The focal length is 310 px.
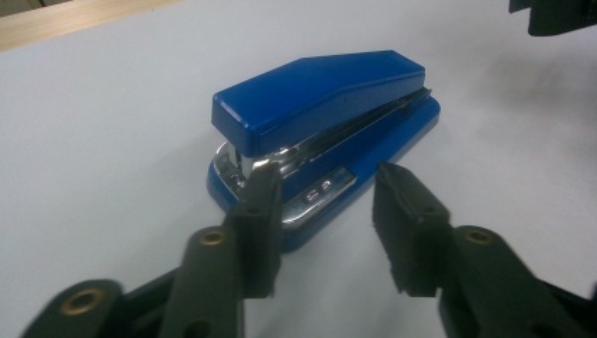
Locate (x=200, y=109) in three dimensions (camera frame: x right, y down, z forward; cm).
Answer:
(-5.7, -3.5, 17.8)

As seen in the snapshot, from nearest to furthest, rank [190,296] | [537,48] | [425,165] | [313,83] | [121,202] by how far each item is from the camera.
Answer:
[190,296] → [313,83] → [121,202] → [425,165] → [537,48]

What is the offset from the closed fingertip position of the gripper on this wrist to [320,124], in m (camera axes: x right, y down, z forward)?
(-0.001, -0.024, 0.002)

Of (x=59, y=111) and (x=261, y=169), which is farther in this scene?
(x=59, y=111)

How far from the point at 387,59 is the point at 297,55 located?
0.280 ft

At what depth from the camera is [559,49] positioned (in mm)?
248

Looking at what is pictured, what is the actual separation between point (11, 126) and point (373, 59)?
19.0cm

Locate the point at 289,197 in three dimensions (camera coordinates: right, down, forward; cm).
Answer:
(-0.4, 1.2, 12.6)

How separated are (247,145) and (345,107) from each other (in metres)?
0.046

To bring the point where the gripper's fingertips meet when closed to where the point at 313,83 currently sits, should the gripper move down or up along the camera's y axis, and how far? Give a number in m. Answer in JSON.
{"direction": "up", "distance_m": 0.039}

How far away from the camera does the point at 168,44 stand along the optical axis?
216 millimetres

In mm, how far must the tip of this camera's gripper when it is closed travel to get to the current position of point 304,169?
19

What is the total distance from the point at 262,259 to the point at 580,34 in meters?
0.348

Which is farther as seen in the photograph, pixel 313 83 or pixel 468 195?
pixel 468 195

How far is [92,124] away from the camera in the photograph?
0.542 feet

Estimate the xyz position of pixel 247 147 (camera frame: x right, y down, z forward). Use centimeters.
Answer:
(-1.6, -0.7, 9.7)

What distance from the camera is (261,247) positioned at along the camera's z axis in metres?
0.074

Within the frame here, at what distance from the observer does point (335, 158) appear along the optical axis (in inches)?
5.52

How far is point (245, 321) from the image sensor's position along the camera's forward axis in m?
0.112

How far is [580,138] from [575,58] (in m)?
0.101

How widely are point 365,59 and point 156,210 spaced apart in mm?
117

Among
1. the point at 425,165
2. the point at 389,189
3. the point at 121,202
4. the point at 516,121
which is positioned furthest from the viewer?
the point at 516,121

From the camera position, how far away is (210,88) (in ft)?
0.625

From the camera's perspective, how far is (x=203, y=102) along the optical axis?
0.182 meters

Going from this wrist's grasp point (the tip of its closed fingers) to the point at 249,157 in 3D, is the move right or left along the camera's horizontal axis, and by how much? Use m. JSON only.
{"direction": "left", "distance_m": 0.025}

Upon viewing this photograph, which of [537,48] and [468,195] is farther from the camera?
[537,48]

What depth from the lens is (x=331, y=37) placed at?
9.31 inches
